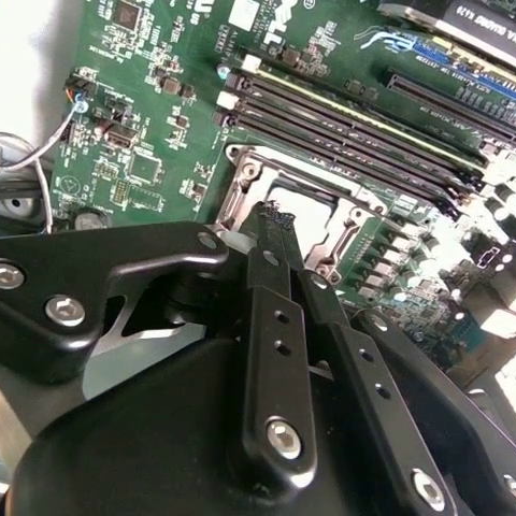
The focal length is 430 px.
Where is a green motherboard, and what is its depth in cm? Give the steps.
Location: (143, 158)
Opposite edges: (77, 55), (489, 213)
Apparent size = sqrt((489 - 77)**2 + (213 - 55)**2) = 441 px
True size ~ 25.2 cm
Distance from the camera = focal length * true size / apparent size = 430 * 25.2 / 441 = 24.6 cm
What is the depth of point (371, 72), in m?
0.22
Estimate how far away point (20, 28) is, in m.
0.23
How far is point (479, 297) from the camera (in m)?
0.28
